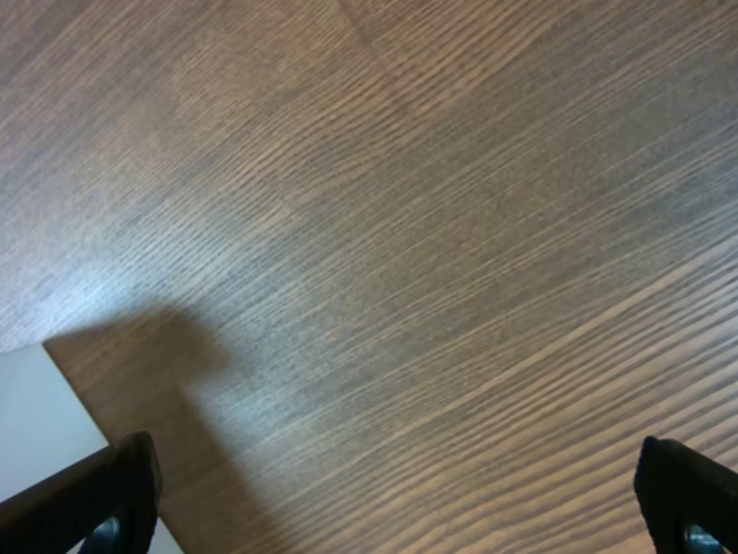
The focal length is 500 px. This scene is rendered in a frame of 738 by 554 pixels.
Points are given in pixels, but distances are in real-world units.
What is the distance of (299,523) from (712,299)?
0.800 feet

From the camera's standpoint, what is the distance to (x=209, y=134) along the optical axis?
25.9 cm

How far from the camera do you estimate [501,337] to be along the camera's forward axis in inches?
9.44

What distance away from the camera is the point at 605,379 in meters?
0.23

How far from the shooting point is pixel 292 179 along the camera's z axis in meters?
0.25

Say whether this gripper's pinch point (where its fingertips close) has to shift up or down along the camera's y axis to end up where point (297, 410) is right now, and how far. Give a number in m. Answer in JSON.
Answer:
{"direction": "down", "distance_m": 0.037}

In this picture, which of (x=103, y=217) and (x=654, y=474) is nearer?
(x=654, y=474)

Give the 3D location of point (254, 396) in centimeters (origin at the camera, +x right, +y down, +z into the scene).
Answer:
(-6.1, 6.5, 27.7)

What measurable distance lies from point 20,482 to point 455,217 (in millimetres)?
242

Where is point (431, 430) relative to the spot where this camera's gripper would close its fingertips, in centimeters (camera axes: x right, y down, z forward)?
(2.5, 4.4, 16.1)

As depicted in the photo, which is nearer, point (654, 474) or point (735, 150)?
point (654, 474)

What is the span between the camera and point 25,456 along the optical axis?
10.18 inches

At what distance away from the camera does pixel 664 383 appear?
8.85 inches

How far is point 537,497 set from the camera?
0.815 ft

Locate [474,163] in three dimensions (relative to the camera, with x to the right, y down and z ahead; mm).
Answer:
(50, -53, 230)

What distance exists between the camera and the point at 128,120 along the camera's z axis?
0.883 feet

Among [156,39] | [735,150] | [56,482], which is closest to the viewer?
[56,482]

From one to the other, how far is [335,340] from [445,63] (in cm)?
14.5

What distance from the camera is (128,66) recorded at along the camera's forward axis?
26.5cm

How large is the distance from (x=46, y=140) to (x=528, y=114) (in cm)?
25.3

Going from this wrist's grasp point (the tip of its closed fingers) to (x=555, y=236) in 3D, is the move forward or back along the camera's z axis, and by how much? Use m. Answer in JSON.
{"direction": "forward", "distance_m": 0.132}

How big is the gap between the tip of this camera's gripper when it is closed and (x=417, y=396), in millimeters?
163

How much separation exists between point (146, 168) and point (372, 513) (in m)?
0.22

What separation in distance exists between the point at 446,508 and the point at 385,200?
0.16 m

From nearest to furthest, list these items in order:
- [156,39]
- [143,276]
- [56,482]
1. [56,482]
2. [156,39]
3. [143,276]

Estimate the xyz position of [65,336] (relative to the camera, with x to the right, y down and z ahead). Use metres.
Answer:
(-0.173, 0.034, 0.300)

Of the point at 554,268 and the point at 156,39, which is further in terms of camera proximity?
the point at 156,39
